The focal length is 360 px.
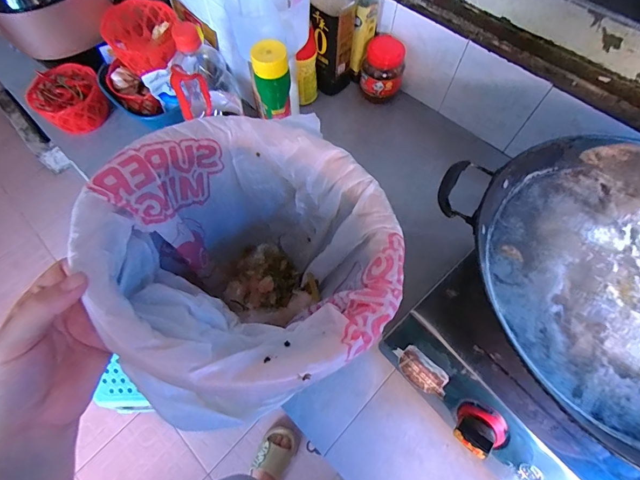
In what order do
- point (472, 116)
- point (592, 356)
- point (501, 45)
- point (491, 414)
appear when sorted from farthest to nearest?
1. point (472, 116)
2. point (501, 45)
3. point (491, 414)
4. point (592, 356)

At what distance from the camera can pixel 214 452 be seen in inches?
43.50

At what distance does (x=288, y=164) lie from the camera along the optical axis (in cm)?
39.0

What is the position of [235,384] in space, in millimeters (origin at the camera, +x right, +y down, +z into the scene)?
(-55, 93, 235)

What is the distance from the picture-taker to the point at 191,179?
384mm

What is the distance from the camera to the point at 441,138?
70.9 cm

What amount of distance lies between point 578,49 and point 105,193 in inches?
25.34

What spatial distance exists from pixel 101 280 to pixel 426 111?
0.68 metres

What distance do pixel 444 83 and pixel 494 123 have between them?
12.0 centimetres

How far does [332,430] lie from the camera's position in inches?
19.90

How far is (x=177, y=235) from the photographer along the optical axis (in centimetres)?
35.9

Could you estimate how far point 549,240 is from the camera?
0.42 metres

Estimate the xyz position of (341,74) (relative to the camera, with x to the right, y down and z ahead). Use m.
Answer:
(0.043, -0.337, 0.711)

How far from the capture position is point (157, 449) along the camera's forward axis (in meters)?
1.11

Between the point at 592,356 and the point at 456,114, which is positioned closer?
the point at 592,356

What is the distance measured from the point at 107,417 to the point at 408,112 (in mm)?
1254

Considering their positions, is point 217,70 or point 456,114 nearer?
point 217,70

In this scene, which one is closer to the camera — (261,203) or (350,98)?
(261,203)

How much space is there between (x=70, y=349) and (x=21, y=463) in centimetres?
7.2

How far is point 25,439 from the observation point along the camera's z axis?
232 mm

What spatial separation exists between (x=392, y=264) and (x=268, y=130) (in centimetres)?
19.4

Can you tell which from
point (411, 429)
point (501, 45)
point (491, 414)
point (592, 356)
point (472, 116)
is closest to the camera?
point (592, 356)

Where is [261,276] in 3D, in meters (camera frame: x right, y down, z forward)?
(-0.081, 0.050, 0.490)
